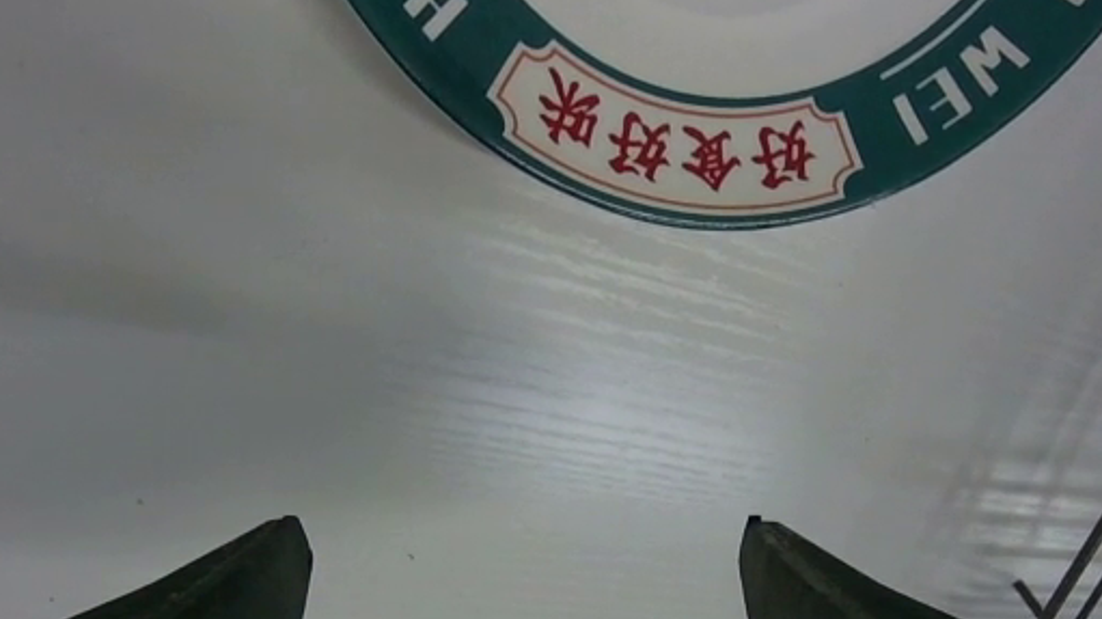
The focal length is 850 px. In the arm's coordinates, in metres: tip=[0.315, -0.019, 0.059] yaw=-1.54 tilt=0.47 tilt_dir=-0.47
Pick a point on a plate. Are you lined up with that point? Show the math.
Plate: pixel (686, 67)
Going straight down, the gripper lands at: (472, 411)
Gap right in the picture ~ 0.045 m
Gap up in the picture ~ 0.073 m
Picture right, in the arm's axes = (cos(yaw), sin(yaw)) = (cos(-1.54), sin(-1.54)) = (0.031, -1.000)
Picture up, in the arm's axes = (-sin(yaw), cos(yaw)) = (1.000, 0.031)
Move = gap right * picture right + gap up * picture up = 0.045 * (0.031, -1.000) + 0.073 * (1.000, 0.031) = (0.074, -0.043) m
Target = tip + move = (0.315, -0.019) + (0.074, -0.043) = (0.389, -0.062) m
Distance to move = sqrt(0.074**2 + (-0.043)**2) = 0.086 m
Lined up (within 0.02 m)? 0.086 >= 0.02, so no
